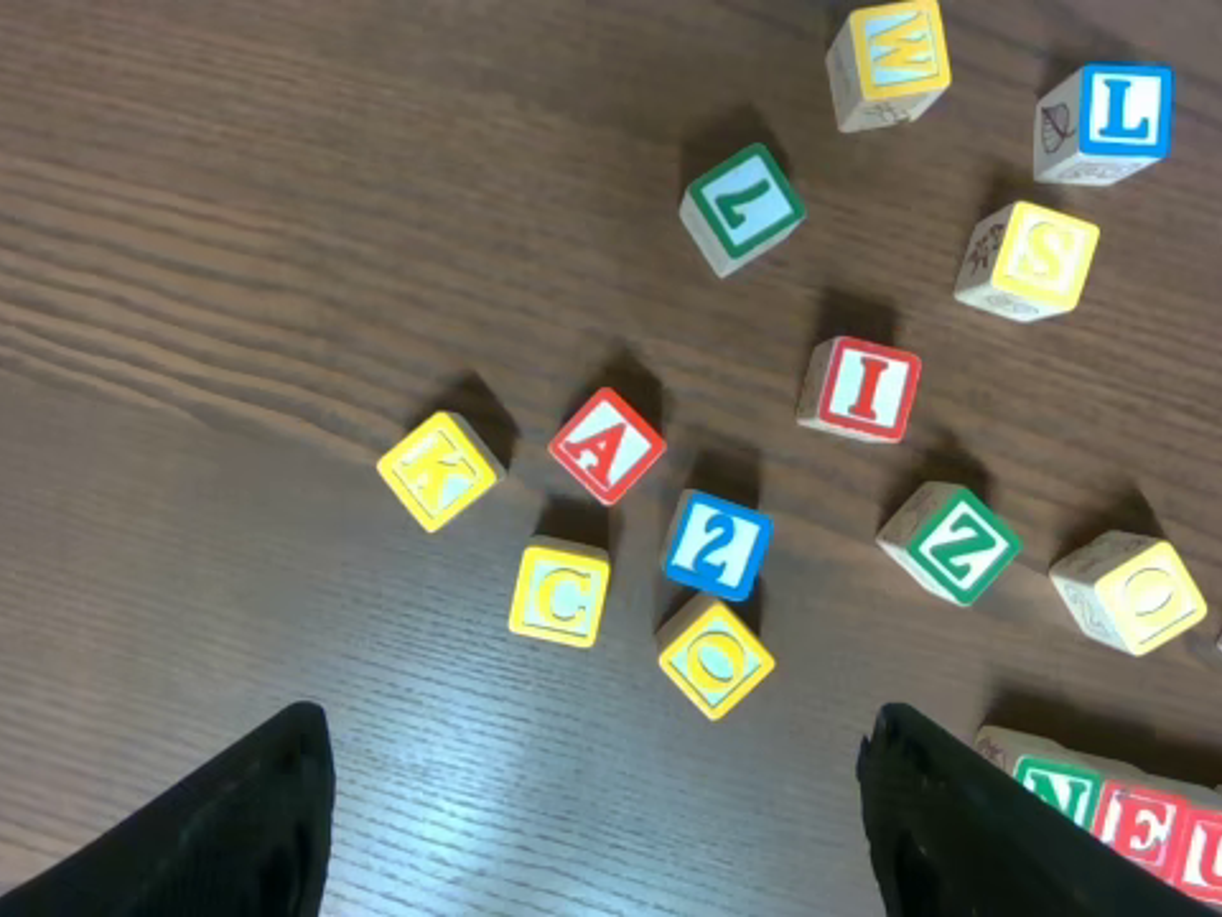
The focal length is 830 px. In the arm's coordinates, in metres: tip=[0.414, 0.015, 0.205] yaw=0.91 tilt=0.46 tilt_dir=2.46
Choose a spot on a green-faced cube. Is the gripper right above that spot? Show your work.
Green-faced cube: pixel (742, 202)
Going straight down, the gripper lands at: (582, 564)
Offset right in the picture ~ 0.052 m
Offset up in the picture ~ 0.120 m
Picture right, in the arm's axes = (cos(yaw), sin(yaw)) = (cos(0.91), sin(0.91)) = (0.614, 0.790)
Picture up, in the arm's axes = (-sin(yaw), cos(yaw)) = (-0.790, 0.614)
Move = offset right * picture right + offset up * picture up = 0.052 * (0.614, 0.790) + 0.120 * (-0.790, 0.614) = (-0.063, 0.115) m
New position = tip + move = (0.414, 0.015) + (-0.063, 0.115) = (0.351, 0.130) m
Distance to move = sqrt((-0.063)**2 + 0.115**2) = 0.131 m
Lined up (within 0.02 m)? 0.131 >= 0.02, so no
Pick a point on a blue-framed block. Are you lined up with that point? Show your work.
Blue-framed block: pixel (706, 576)
Going straight down, the gripper lands at: (582, 564)
Offset right in the picture ~ 0.042 m
Offset up in the picture ~ -0.003 m
Picture right, in the arm's axes = (cos(yaw), sin(yaw)) = (cos(0.91), sin(0.91)) = (0.614, 0.790)
Picture up, in the arm's axes = (-sin(yaw), cos(yaw)) = (-0.790, 0.614)
Move = offset right * picture right + offset up * picture up = 0.042 * (0.614, 0.790) + (-0.003) * (-0.790, 0.614) = (0.028, 0.031) m
New position = tip + move = (0.414, 0.015) + (0.028, 0.031) = (0.442, 0.046) m
Distance to move = sqrt(0.028**2 + 0.031**2) = 0.042 m
Lined up (within 0.02 m)? 0.042 >= 0.02, so no
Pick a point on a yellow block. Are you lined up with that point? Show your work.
Yellow block: pixel (441, 469)
Going straight down, the gripper lands at: (582, 564)
Offset right in the picture ~ -0.047 m
Offset up in the picture ~ 0.032 m
Picture right, in the arm's axes = (cos(yaw), sin(yaw)) = (cos(0.91), sin(0.91)) = (0.614, 0.790)
Picture up, in the arm's axes = (-sin(yaw), cos(yaw)) = (-0.790, 0.614)
Move = offset right * picture right + offset up * picture up = -0.047 * (0.614, 0.790) + 0.032 * (-0.790, 0.614) = (-0.054, -0.017) m
New position = tip + move = (0.414, 0.015) + (-0.054, -0.017) = (0.360, -0.002) m
Distance to move = sqrt((-0.054)**2 + (-0.017)**2) = 0.057 m
Lined up (within 0.02 m)? 0.057 >= 0.02, so no
